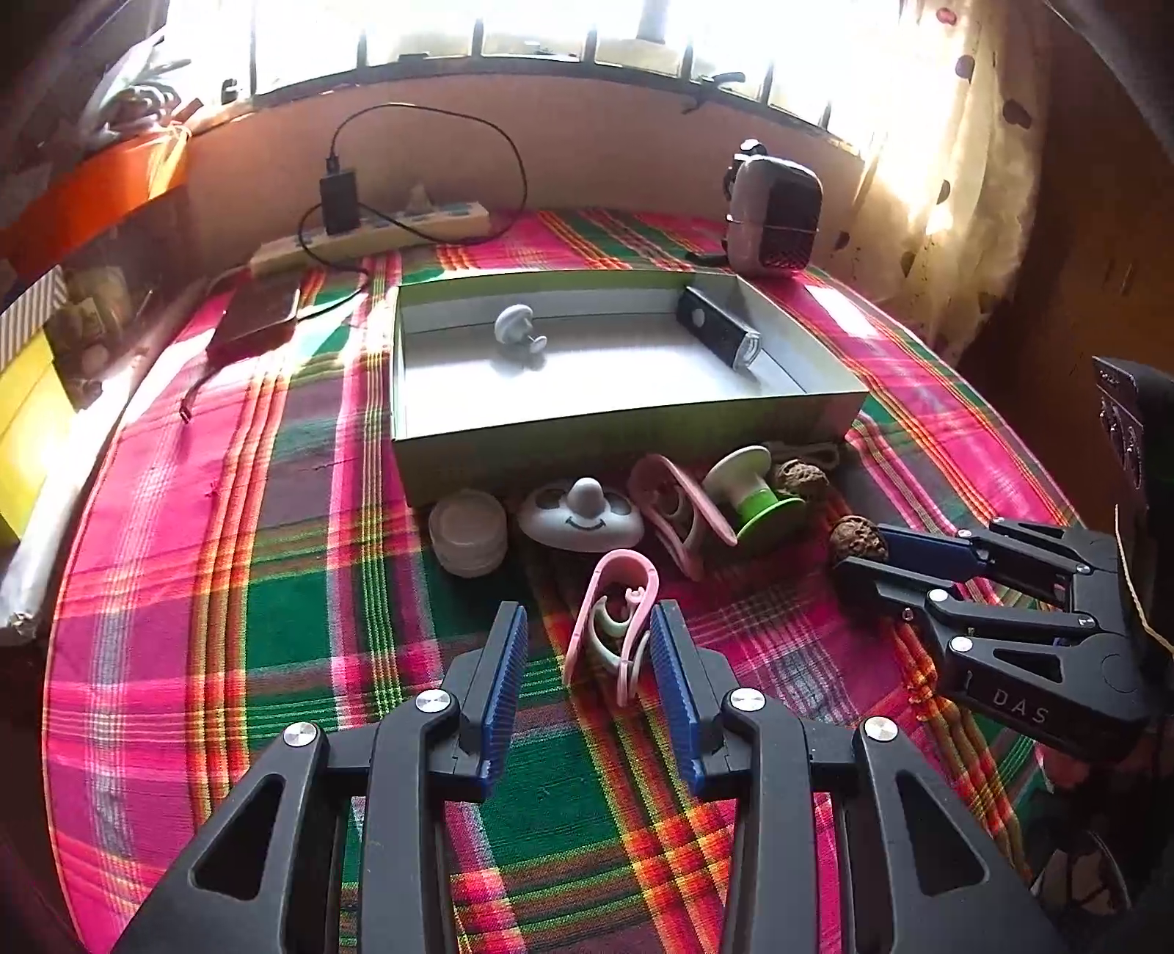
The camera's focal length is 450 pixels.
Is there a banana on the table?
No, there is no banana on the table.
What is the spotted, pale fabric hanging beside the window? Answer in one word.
Curtain
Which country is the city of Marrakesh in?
Morocco
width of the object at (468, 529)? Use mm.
roughly 27 mm
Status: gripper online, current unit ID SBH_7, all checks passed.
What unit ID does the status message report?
The status message reports the unit ID SBH_7.
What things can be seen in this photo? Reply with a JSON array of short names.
["plaid tablecloth", "shallow open box", "pink clips", "walnuts", "white and green spool-shaped object", "white object with a smiling face", "round white container", "small white mushroom-shaped object", "small black device in the box", "power strip", "black cable", "curtain", "window", "black grippers with blue pads"]
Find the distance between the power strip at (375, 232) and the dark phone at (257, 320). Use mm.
roughly 171 mm
